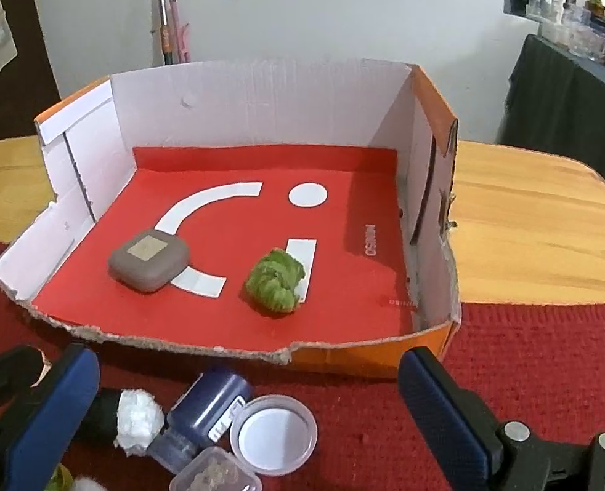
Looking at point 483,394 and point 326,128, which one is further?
point 326,128

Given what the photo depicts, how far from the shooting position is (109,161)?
1.035 feet

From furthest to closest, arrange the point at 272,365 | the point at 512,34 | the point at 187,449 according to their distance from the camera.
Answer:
the point at 512,34 > the point at 272,365 > the point at 187,449

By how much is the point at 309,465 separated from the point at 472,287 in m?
0.162

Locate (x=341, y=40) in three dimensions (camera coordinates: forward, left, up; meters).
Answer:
(1.112, -0.147, 0.666)

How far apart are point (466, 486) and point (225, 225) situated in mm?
256

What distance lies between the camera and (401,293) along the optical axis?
230mm

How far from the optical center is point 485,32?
1011 mm

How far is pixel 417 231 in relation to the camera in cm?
26.8

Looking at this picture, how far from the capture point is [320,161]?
33.5 centimetres

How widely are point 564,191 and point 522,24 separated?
1.021 metres

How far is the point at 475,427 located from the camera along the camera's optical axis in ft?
0.241

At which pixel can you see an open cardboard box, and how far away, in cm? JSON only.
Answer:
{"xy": [434, 243], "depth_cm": 21.6}

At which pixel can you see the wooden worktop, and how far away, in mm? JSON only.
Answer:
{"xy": [551, 232], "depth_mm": 291}

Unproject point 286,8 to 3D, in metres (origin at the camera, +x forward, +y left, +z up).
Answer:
(1.054, 0.028, 0.762)

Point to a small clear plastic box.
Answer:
(215, 483)

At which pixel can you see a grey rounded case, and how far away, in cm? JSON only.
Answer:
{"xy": [150, 258], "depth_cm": 23.2}

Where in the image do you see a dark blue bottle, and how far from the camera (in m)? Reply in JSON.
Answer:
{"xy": [209, 415], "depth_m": 0.156}

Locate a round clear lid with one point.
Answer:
[273,434]

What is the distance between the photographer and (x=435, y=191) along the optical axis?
0.224 meters

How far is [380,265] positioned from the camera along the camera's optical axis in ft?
0.828

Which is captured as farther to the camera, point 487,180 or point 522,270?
point 487,180

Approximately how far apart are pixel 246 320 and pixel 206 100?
8.00 inches
